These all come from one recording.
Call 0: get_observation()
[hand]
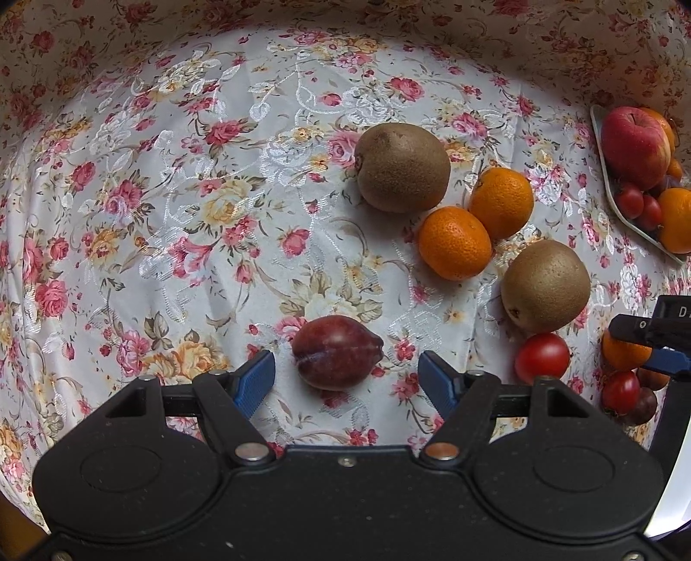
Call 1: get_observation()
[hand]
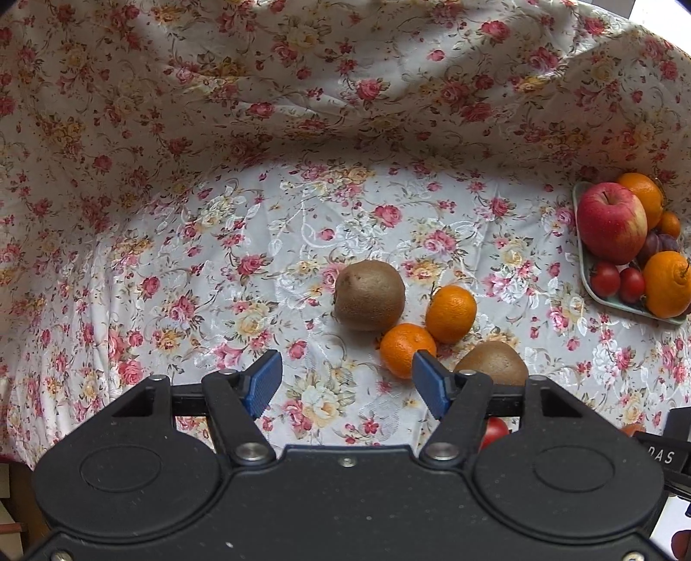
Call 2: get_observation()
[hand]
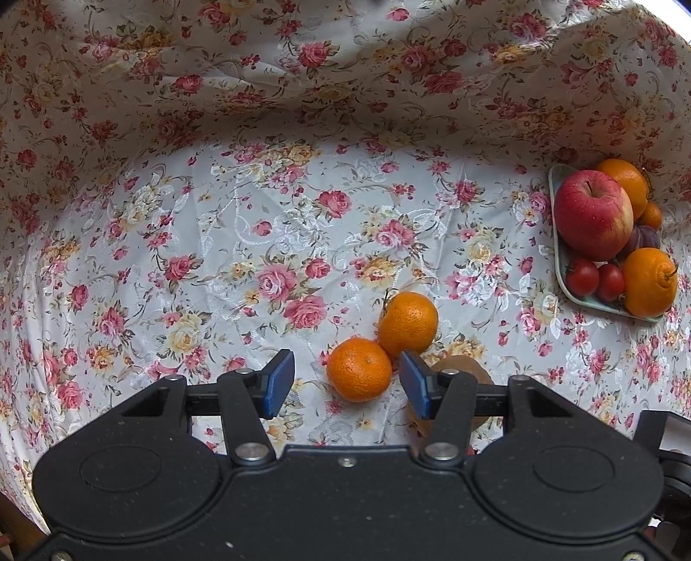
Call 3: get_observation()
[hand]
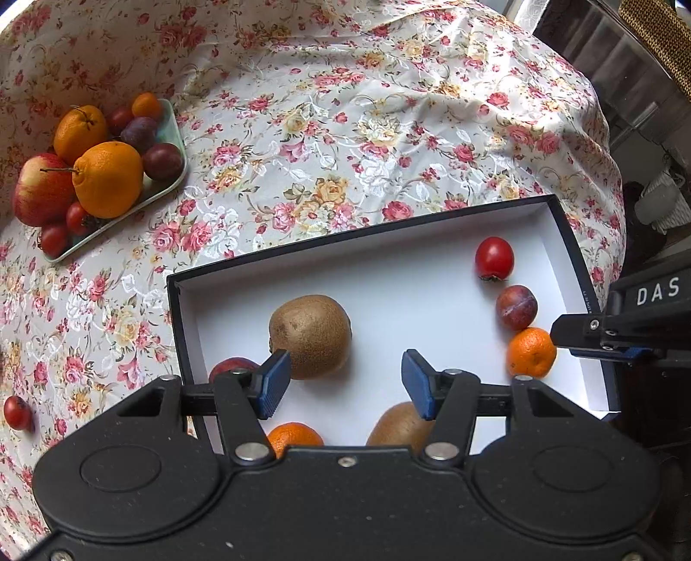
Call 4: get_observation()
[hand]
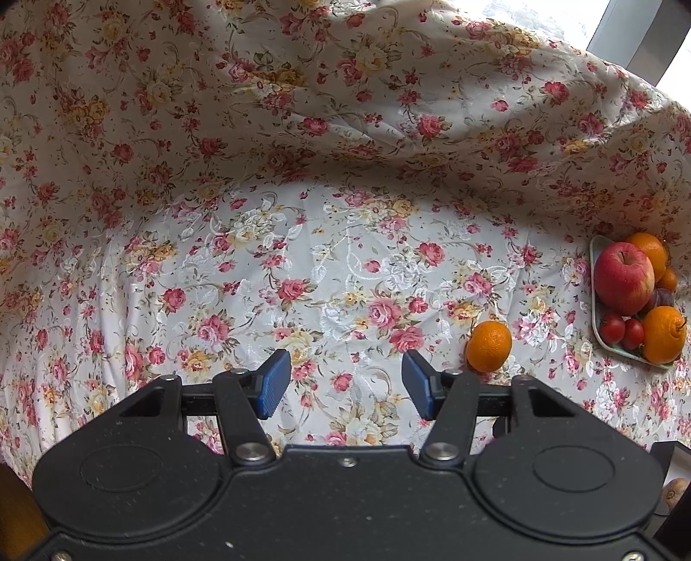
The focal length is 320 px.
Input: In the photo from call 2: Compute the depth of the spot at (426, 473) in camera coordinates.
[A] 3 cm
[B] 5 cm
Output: B
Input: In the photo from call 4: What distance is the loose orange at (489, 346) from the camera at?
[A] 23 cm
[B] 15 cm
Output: A
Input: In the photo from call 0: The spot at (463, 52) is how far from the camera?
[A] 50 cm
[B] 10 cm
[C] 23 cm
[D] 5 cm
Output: C
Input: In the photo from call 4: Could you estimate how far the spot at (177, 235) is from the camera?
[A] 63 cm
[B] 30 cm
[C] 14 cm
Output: B
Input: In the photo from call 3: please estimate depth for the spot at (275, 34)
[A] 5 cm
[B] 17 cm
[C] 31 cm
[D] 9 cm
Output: C
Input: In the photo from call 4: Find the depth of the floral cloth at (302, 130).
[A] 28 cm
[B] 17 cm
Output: A
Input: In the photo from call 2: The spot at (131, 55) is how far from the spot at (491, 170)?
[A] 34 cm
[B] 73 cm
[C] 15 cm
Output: A
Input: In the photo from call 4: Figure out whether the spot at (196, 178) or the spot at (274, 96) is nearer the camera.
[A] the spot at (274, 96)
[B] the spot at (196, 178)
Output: A
